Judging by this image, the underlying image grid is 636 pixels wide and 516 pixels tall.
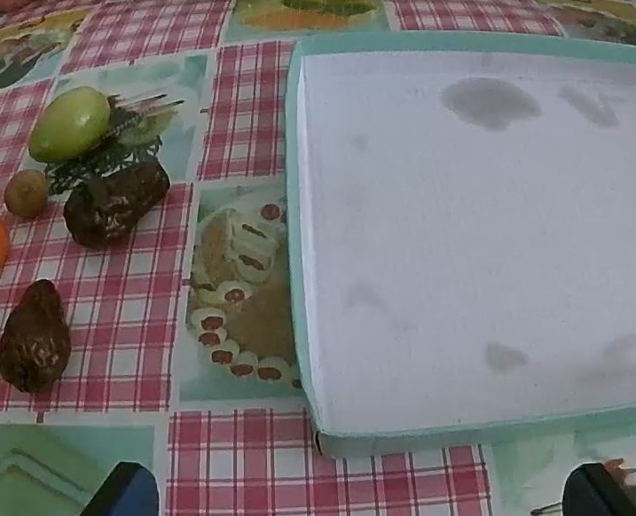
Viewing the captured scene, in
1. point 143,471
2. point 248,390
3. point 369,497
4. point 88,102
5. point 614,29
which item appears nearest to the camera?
point 143,471

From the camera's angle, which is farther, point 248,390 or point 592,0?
point 592,0

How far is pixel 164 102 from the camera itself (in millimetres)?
328

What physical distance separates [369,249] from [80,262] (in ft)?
0.471

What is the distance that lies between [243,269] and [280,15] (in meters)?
0.225

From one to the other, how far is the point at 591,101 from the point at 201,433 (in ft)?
0.979

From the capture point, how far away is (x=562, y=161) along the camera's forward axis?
27.7 cm

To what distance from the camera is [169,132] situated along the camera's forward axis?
0.311 m

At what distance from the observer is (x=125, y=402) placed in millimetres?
212

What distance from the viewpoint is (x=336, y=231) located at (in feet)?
0.832

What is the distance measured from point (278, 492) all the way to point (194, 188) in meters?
0.161

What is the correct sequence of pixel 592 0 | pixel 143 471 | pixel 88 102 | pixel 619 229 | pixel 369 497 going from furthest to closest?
1. pixel 592 0
2. pixel 88 102
3. pixel 619 229
4. pixel 369 497
5. pixel 143 471

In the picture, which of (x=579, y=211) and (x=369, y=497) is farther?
(x=579, y=211)

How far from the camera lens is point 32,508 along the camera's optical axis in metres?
0.184

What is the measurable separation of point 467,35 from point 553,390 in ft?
0.710

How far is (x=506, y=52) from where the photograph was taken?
1.020ft

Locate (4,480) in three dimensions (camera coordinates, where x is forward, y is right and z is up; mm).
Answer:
(191, -136, -90)

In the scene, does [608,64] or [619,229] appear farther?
[608,64]

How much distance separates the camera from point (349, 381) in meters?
0.211

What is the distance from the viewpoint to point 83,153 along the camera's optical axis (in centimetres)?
30.7

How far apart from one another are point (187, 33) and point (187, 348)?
251 mm

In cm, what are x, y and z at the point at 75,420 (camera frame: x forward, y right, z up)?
(20.7, -10.4, -6.6)

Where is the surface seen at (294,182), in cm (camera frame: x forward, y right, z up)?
(23.6, -1.0, 3.3)
